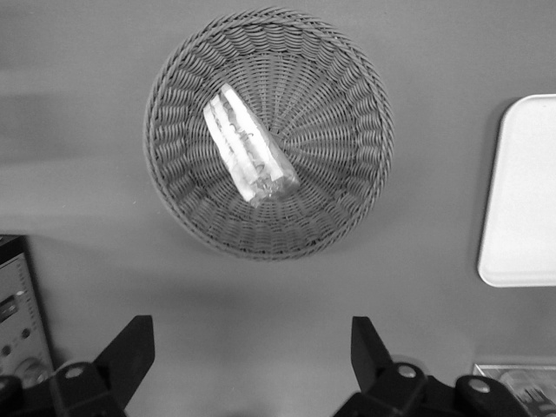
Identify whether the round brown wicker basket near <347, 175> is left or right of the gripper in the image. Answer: Right.
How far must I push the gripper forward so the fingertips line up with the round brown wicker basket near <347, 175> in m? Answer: Roughly 0.288 meters.
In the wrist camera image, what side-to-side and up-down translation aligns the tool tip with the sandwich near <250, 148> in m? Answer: Left 0.017 meters; up 0.087 meters.
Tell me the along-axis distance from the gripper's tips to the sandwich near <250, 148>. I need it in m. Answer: Roughly 0.198 meters.
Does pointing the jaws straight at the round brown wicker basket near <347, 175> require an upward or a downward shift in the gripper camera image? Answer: Up.
